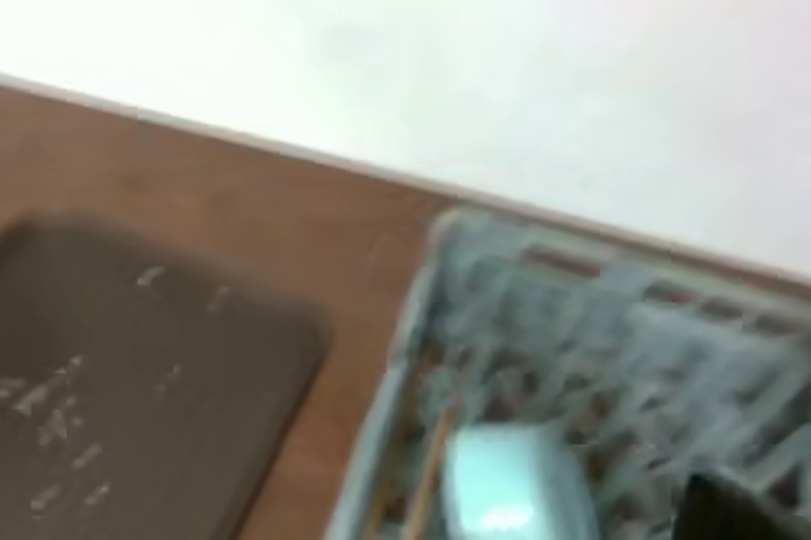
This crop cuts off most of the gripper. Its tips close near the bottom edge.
depth at the pale bowl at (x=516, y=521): 380 mm.
the pale bowl sideways correction: 108 mm to the right.
